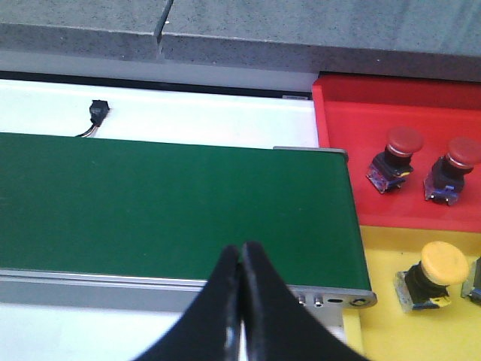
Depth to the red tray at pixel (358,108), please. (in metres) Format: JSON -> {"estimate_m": 0.541}
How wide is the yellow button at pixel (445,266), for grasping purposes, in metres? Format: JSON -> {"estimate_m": 0.036}
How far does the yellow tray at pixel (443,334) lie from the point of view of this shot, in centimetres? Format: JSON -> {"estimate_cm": 33.8}
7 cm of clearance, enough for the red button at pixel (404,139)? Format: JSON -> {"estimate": true}
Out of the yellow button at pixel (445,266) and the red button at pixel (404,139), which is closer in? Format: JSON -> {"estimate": "yellow button"}
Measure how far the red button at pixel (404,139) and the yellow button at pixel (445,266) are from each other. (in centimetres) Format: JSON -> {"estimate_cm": 14.5}
